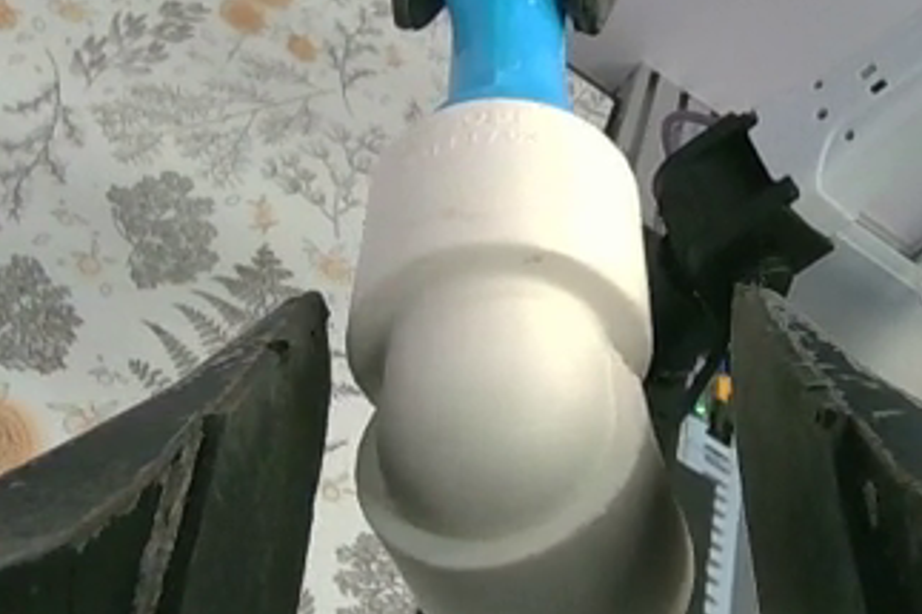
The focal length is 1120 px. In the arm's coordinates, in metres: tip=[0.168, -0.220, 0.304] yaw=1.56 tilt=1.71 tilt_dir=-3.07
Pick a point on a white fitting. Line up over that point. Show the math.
White fitting: pixel (512, 478)
Where the gripper would land: (530, 322)
Error right in the picture ≈ -0.009 m
Error up in the picture ≈ -0.034 m
Picture right, in the arm's axes = (cos(yaw), sin(yaw)) = (cos(1.56), sin(1.56)) = (0.011, 1.000)
Picture up, in the arm's axes = (-sin(yaw), cos(yaw)) = (-1.000, 0.011)
Move = error right * picture right + error up * picture up = -0.009 * (0.011, 1.000) + (-0.034) * (-1.000, 0.011) = (0.034, -0.009) m
Target = tip + move = (0.168, -0.220) + (0.034, -0.009) = (0.202, -0.229) m
Length of the move = sqrt(0.034^2 + (-0.009)^2) = 0.035 m
Lined up already (within 0.02 m)? 0.035 >= 0.02, so no
